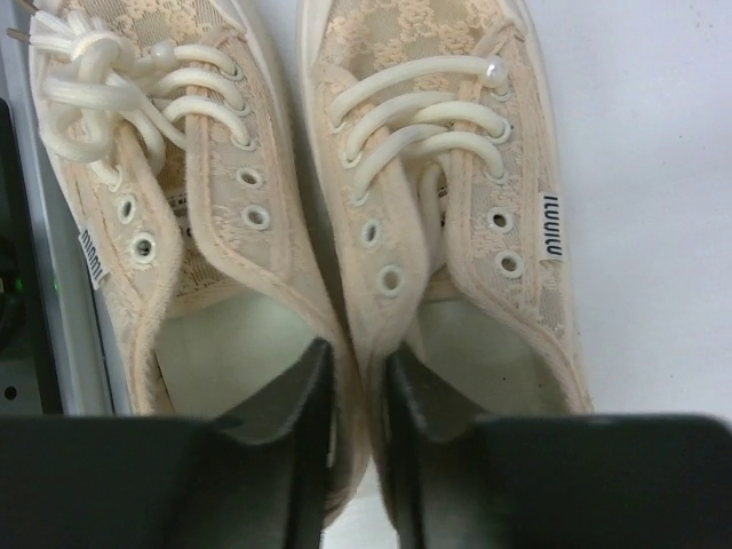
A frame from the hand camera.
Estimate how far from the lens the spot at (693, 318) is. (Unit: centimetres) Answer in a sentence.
The z-distance from the camera to the spot at (693, 318) is 18.7 centimetres.
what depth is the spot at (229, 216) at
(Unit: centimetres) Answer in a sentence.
The distance from the camera to the spot at (229, 216) is 13.6 centimetres.
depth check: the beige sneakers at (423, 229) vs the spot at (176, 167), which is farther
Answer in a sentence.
Of the beige sneakers at (423, 229) and the spot at (176, 167), the camera is farther from the spot at (176, 167).
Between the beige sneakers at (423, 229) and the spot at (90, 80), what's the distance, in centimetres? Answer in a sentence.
The spot at (90, 80) lies at a distance from the beige sneakers at (423, 229) of about 10.6 centimetres.
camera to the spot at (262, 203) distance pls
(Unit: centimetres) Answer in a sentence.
From the viewpoint of this photo, the spot at (262, 203) is 14.3 centimetres away.
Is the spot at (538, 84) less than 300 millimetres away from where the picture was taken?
yes
